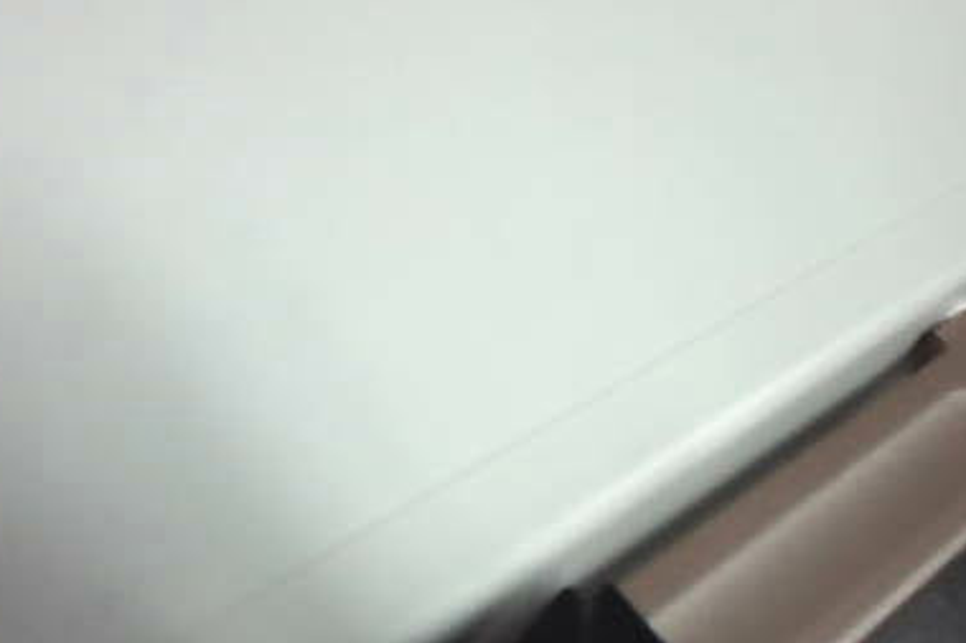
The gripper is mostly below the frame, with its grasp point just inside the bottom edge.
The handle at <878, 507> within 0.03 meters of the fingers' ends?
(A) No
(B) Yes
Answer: A
